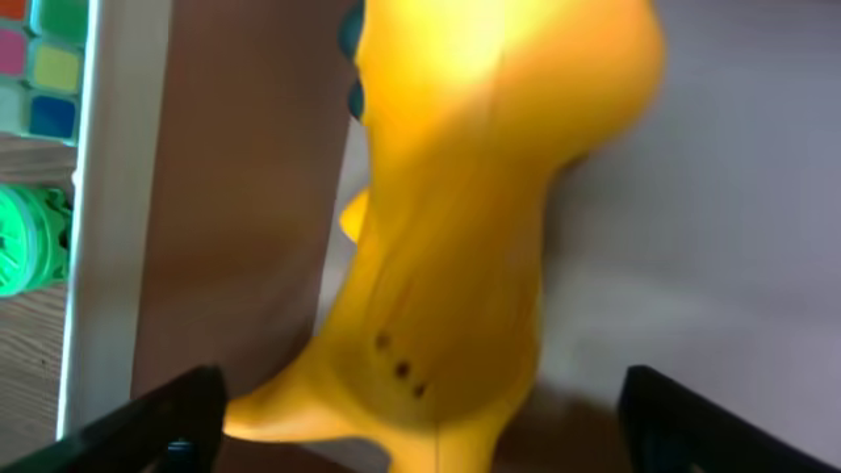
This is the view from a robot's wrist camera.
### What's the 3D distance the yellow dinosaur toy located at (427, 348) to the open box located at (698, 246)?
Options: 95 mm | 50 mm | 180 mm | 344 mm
95 mm

